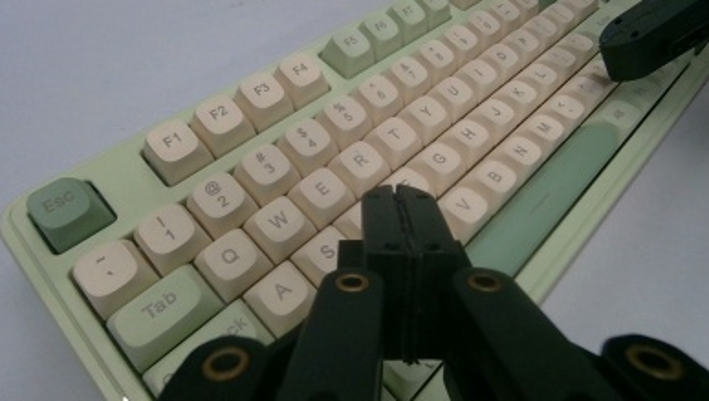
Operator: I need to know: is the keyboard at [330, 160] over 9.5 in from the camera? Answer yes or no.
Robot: No
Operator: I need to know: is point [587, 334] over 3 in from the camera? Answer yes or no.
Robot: Yes
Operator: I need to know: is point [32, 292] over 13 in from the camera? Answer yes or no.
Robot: No
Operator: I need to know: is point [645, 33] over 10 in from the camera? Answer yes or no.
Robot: No
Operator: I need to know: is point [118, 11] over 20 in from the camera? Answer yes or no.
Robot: No
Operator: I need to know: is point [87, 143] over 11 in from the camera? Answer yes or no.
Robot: No
